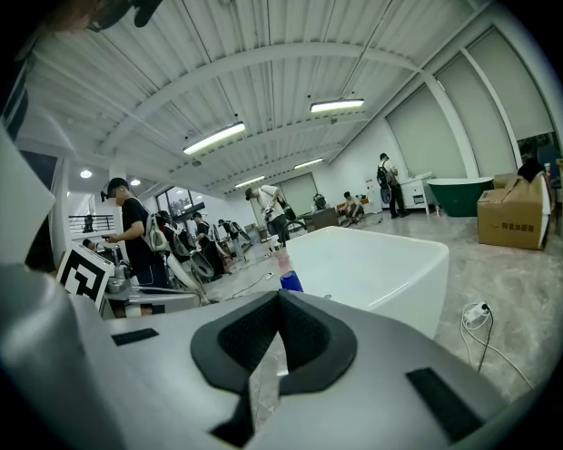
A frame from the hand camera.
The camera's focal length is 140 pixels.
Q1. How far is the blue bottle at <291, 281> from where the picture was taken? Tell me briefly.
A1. Its depth is about 0.34 m.

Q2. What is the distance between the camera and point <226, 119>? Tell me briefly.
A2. About 1.99 m.

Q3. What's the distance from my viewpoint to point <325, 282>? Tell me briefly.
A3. I'd estimate 1.32 m.

